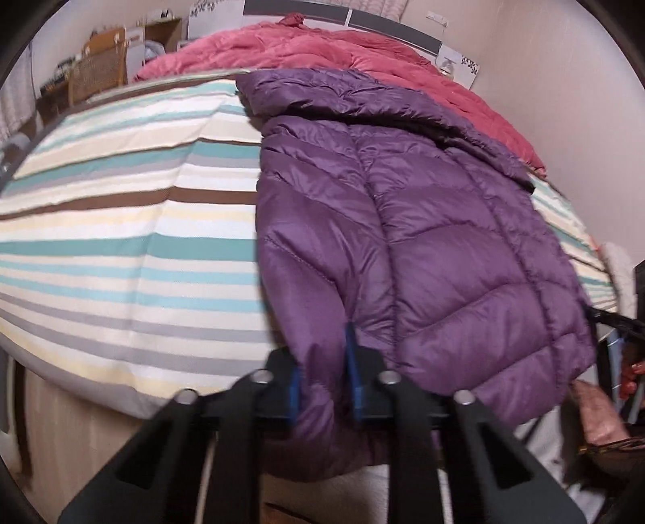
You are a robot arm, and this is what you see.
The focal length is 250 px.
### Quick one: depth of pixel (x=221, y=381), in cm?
Maybe 11.0 centimetres.

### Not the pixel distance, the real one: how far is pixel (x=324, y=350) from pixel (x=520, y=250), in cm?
Roughly 20.1 centimetres in a straight line.

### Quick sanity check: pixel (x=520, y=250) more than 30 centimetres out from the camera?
no

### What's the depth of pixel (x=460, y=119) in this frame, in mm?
The camera is 287 millimetres from pixel (x=460, y=119).

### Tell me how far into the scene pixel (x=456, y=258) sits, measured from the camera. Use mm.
Roughly 135 millimetres.

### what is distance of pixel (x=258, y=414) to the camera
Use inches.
Roughly 2.5 inches.

